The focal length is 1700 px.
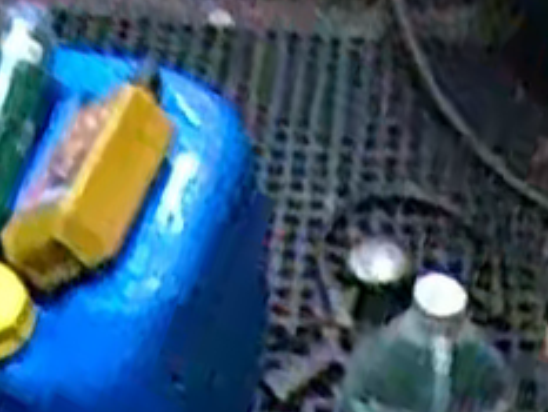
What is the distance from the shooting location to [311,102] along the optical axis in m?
2.049

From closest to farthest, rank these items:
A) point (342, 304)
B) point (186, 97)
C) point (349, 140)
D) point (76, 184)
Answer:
point (76, 184)
point (186, 97)
point (342, 304)
point (349, 140)

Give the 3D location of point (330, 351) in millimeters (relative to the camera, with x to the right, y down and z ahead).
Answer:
(55, 141, 1636)

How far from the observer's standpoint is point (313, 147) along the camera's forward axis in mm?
1853

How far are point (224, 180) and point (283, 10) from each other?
2.607 ft

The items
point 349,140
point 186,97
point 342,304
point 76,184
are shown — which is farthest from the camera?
point 349,140

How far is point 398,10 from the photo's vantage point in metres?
2.025

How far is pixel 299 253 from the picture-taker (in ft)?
5.715

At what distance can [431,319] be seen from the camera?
133.4 centimetres

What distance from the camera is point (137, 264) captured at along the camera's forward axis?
1.191 metres

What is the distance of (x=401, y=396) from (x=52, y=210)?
1.145 ft

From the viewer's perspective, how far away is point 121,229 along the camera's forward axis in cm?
117.3

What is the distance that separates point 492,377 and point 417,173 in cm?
47.5

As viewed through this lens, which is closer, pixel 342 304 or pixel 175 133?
pixel 175 133

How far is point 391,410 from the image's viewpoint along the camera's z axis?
1.357 meters

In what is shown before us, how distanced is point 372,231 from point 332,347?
0.182 m

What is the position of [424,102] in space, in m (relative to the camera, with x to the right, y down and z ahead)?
(0.173, -0.119, 1.941)

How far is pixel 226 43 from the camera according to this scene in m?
2.117

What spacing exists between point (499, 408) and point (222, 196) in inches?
11.54

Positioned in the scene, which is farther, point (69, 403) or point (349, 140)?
point (349, 140)

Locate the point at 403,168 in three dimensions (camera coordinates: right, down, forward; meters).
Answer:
(0.140, -0.041, 1.837)

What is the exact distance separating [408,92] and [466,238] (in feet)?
0.795

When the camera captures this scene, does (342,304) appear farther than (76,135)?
Yes
